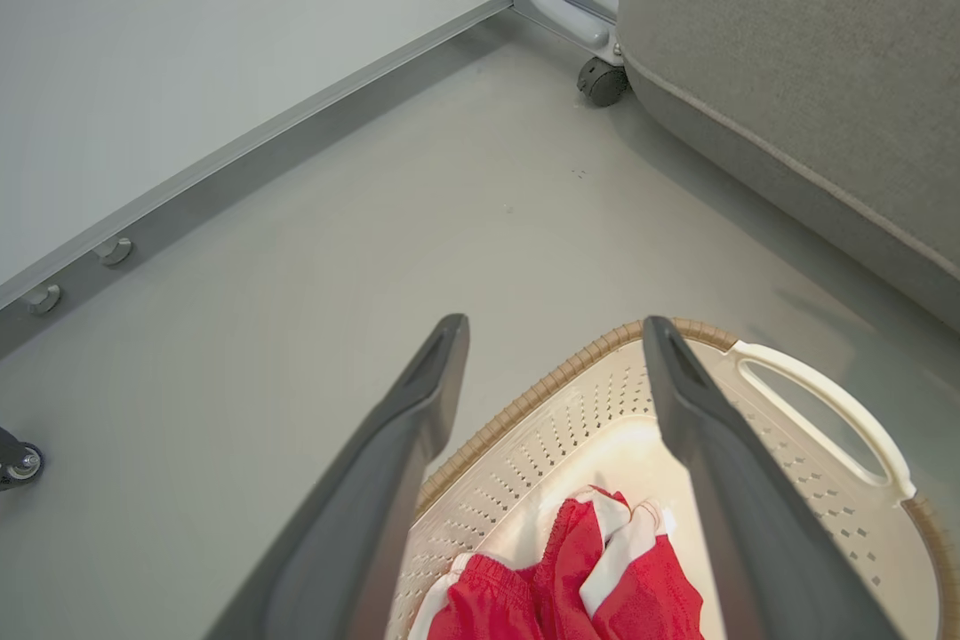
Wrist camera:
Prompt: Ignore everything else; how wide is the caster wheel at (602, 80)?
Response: 6.2 cm.

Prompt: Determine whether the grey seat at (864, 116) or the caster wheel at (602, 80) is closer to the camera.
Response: The grey seat.

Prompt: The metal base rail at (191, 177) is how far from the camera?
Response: 44.9 cm.

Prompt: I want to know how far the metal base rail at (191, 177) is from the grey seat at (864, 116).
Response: 61.5 cm.

